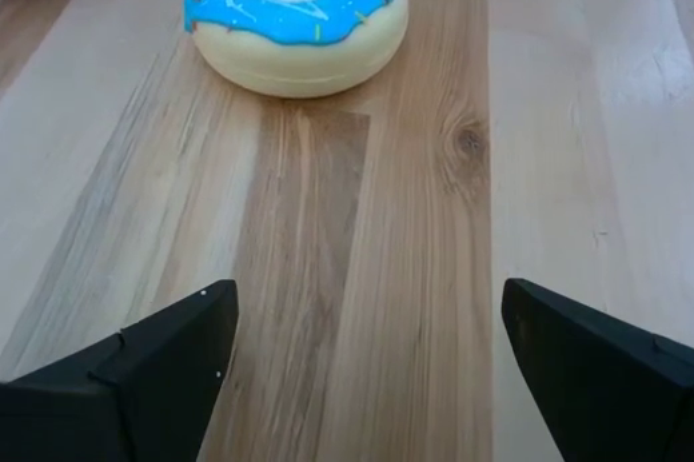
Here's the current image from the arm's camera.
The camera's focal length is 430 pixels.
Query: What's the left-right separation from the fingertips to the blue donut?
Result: Something like 0.7 inches left.
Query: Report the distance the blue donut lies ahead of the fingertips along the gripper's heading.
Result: Still 2.0 inches.
